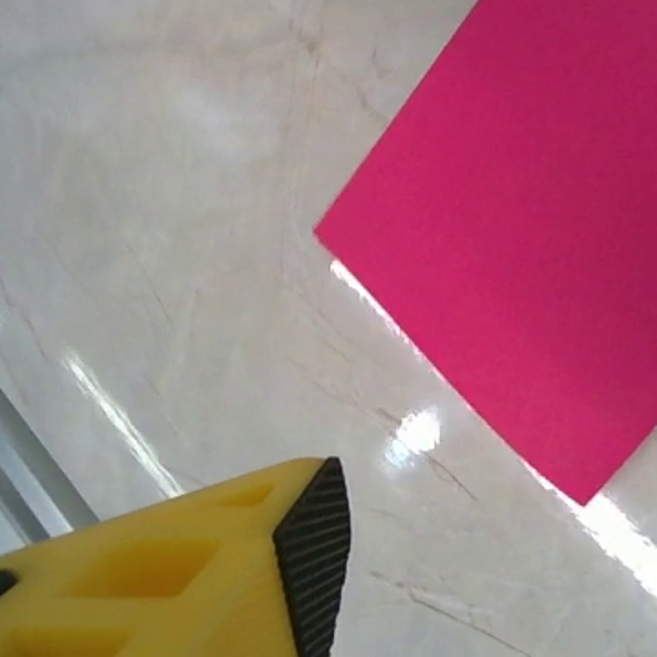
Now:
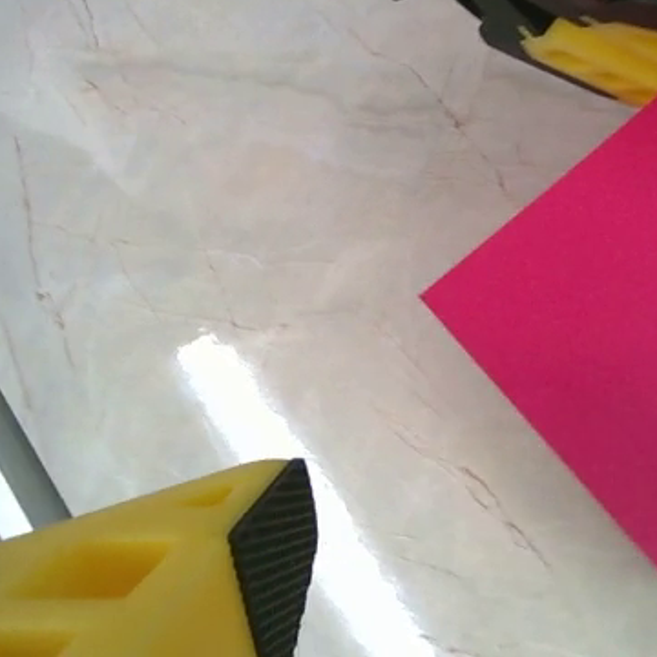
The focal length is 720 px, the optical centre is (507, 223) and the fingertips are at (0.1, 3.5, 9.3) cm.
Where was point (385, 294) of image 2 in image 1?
[279, 245]
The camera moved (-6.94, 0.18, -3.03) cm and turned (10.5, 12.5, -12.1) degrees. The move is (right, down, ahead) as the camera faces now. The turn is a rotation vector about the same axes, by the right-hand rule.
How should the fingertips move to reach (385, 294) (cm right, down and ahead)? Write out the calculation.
Same point in image 1: (279, 245)
Lens distortion: small
Corrected for the turn = (279, 245) rotated by (-10.5, -12.5, 12.1) degrees = (71, 315)
Disparity in x = 71 - 385 = -314 px
Pixels from centre = 71 - 507 = -436 px
Depth = (focal length × move right - pixels from centre × move ahead) / disparity = (720 × (-6.94) - (-436) × (-3.03)) / (-314) = (-4996.8 - 1321.08) / (-314) = -6317.88 / (-314) = 20.1 cm
Right of the camera = (x - centre x) × depth / focal length = (385 - 507) × 20.1 / 720 = -3.4 cm
Down from the camera = (y - centre y) × depth / focal length = (294 - 223) × 20.1 / 720 = 2.0 cm
From the fingertips = (right, down, depth) - fingertips = (-3.4, 2.0, 20.1) - (0.1, 3.5, 9.3) = (-3.5, -1.5, 10.8) cm
Between the fingers? no
